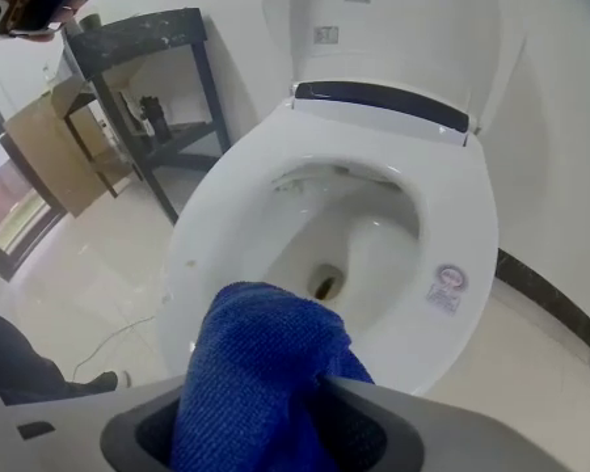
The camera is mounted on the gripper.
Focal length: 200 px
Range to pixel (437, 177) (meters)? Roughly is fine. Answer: It's about 0.26m away.
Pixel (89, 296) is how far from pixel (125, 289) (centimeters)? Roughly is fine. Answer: Looks like 24cm.
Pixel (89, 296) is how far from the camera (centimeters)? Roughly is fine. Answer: Approximately 60cm.
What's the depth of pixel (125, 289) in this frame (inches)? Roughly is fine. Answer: Depth: 25in.
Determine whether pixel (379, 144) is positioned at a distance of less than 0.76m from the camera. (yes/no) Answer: Yes.
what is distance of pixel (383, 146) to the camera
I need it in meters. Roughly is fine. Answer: Depth: 0.31m.
